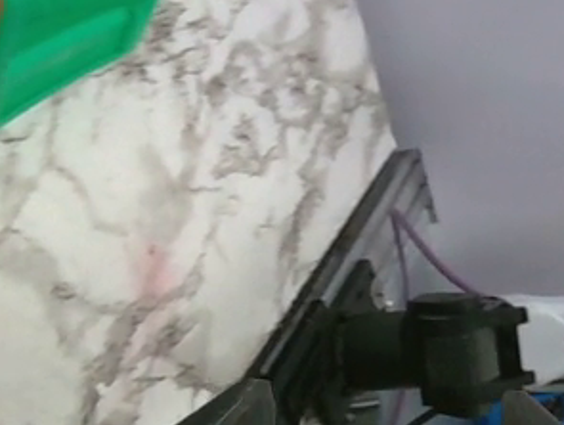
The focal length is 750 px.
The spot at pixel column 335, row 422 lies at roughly 0.564 metres from the camera.
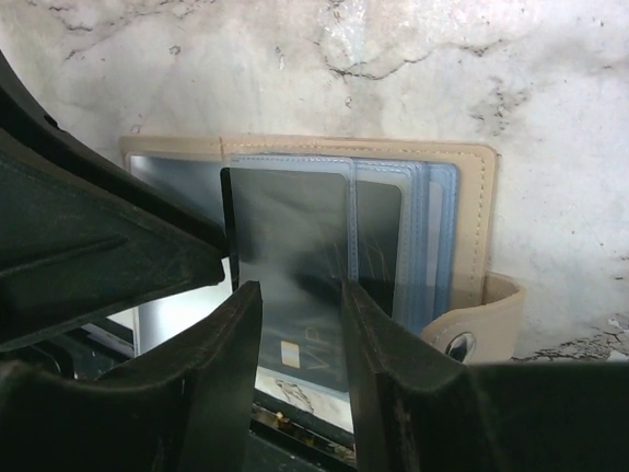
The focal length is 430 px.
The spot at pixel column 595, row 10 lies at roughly 0.107 metres from the camera.
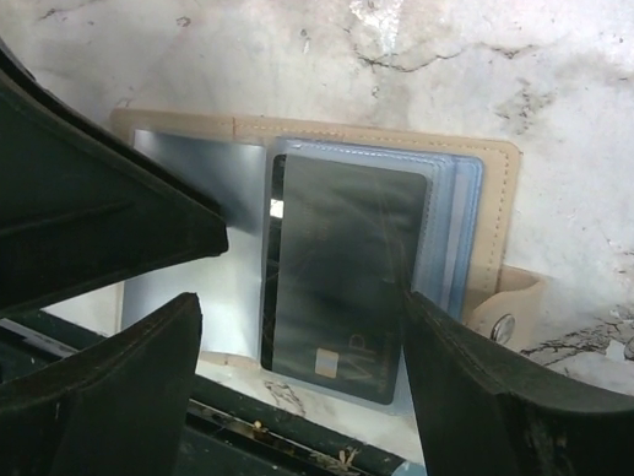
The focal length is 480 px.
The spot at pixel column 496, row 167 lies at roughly 0.154 metres from the camera.
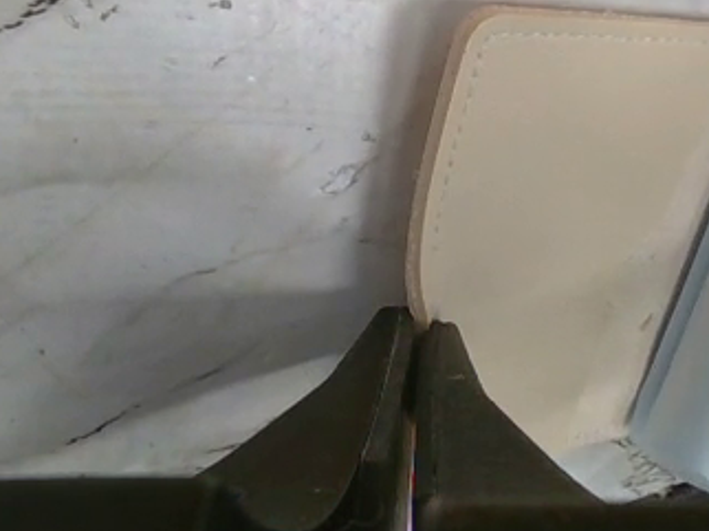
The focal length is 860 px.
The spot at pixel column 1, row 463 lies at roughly 0.139 metres from the camera.
